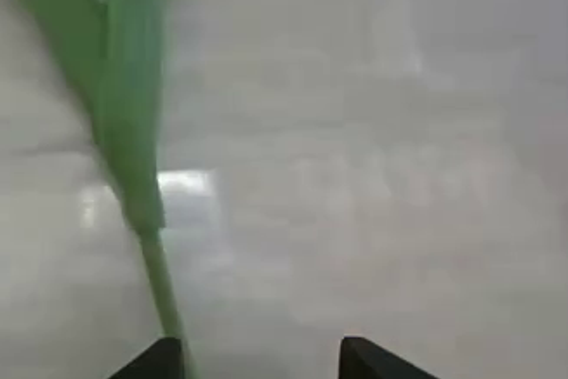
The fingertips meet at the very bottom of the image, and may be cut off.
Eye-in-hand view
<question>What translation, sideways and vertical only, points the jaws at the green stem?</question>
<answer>I'd say 2.5cm left and 1.0cm up.</answer>
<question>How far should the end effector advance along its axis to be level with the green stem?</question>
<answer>Approximately 4.1cm.</answer>
